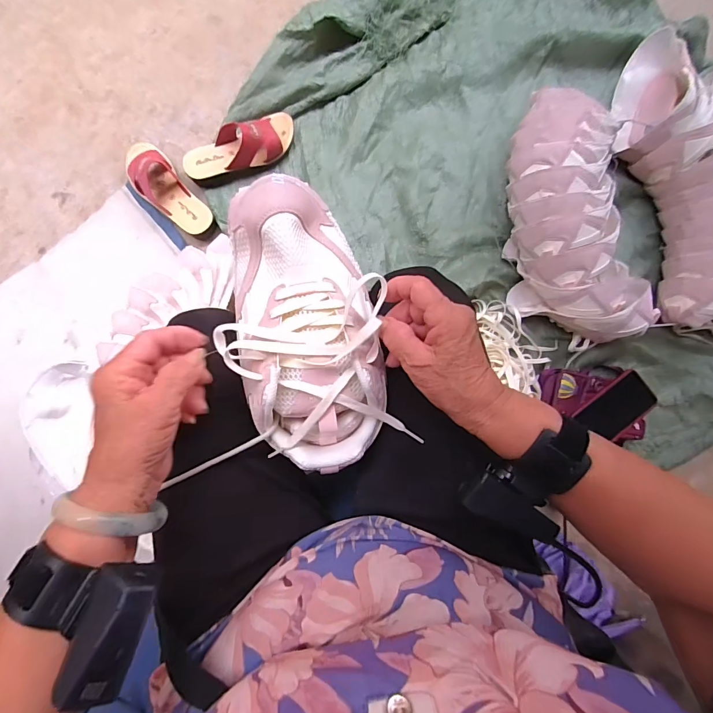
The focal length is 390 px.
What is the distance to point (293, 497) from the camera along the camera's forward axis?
1.176 feet

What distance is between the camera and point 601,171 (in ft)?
2.170

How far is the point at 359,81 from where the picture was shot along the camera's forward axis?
79.5 centimetres

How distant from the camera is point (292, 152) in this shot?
0.788 m

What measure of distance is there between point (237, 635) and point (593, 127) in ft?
2.774

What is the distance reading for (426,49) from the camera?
0.796 metres

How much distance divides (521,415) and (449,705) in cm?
16.7

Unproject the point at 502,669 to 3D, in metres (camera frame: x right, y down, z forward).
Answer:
(0.077, 0.165, 0.205)

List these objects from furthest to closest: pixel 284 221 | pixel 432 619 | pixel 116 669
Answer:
1. pixel 284 221
2. pixel 432 619
3. pixel 116 669

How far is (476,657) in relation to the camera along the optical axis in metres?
0.212

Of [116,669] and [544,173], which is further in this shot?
[544,173]

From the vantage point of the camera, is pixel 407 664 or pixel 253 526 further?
pixel 253 526

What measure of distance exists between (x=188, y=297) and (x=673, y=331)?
0.909m

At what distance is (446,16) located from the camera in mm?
806

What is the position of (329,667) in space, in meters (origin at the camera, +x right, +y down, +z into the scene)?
(-0.015, 0.172, 0.216)

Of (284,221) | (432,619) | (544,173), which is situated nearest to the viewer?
(432,619)

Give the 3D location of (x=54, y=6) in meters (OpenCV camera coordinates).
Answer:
(-0.635, -0.736, 0.818)

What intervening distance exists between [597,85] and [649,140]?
20.4 centimetres

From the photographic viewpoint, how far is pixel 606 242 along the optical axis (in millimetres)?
645

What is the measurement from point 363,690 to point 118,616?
133mm

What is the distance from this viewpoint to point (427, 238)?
0.757 metres

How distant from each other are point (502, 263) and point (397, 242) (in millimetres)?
213

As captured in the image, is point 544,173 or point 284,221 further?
point 544,173
